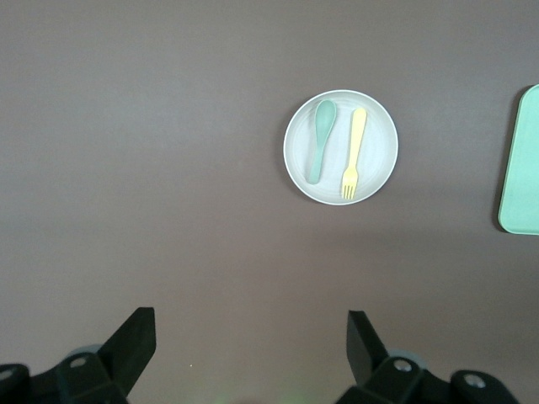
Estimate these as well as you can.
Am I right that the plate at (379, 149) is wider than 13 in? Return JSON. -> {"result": false}
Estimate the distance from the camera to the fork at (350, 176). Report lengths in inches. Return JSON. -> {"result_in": 23}
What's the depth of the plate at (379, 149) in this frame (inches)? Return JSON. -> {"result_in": 23}
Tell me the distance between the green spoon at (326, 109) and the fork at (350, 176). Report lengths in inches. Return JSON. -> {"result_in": 5}
